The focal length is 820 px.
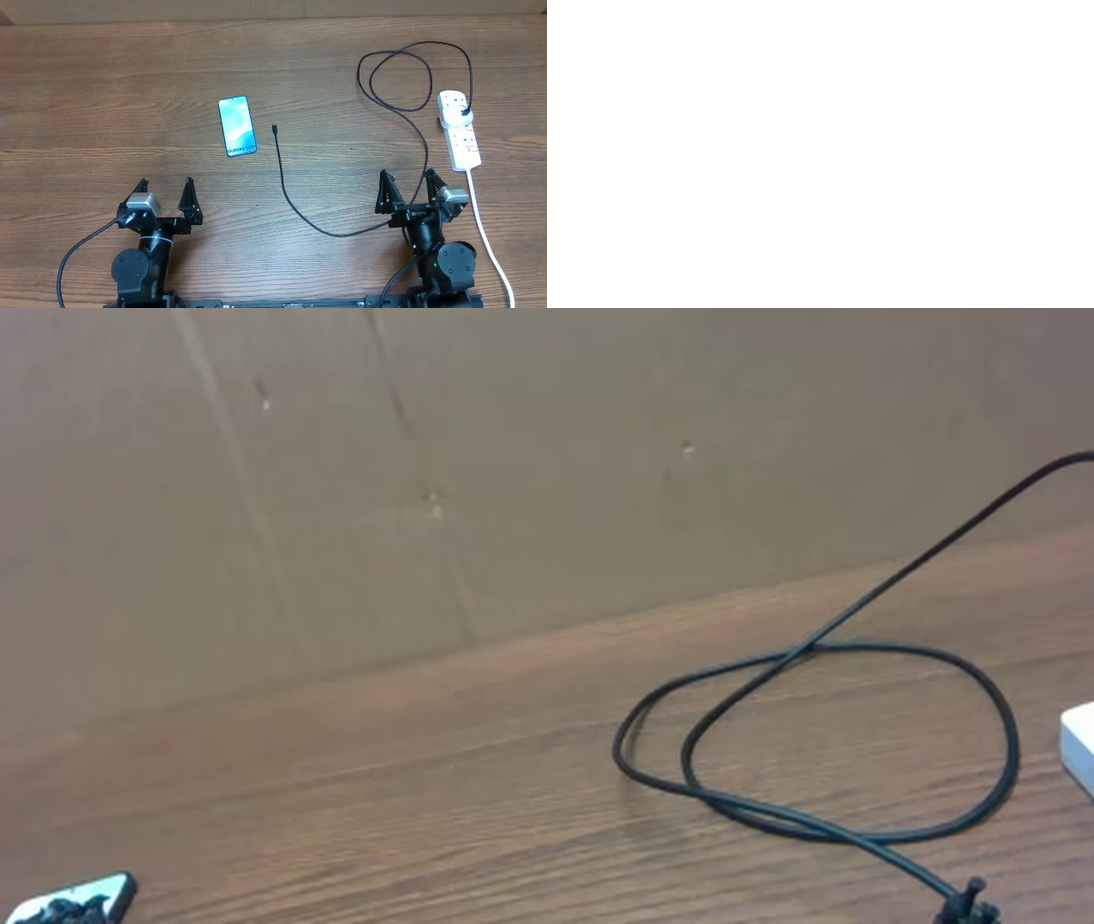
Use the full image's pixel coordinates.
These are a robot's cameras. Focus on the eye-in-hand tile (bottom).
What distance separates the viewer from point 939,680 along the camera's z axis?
17.38 inches

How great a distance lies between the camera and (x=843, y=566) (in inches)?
23.67

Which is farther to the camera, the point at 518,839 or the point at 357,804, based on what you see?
the point at 357,804

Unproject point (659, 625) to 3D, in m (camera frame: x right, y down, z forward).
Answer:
(0.081, 0.007, 0.597)

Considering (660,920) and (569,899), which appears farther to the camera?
(569,899)

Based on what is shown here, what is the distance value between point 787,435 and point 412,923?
402mm

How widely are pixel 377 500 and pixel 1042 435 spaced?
46.5 cm

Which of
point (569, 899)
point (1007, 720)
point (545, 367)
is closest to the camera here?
point (569, 899)

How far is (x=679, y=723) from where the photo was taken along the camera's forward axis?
47.3cm

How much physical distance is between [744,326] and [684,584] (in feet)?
0.600

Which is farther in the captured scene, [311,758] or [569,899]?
[311,758]

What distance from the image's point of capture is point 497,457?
600 millimetres

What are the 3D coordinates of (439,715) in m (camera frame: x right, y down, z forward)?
(-0.074, 0.069, 0.559)

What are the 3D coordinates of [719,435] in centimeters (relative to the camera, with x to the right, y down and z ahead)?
(12.0, -12.5, 57.7)

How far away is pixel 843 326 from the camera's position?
54.2 cm

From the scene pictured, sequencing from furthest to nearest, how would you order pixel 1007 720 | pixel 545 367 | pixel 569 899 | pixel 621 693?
pixel 545 367 > pixel 621 693 > pixel 1007 720 > pixel 569 899

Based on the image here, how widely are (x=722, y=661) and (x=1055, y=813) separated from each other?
0.220 meters

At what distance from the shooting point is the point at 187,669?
2.285 feet

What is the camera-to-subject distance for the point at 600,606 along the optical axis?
0.633m

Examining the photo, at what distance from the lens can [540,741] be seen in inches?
19.53

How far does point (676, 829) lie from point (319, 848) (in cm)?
20.3

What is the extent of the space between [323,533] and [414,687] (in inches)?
5.57

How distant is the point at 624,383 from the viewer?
0.571 meters
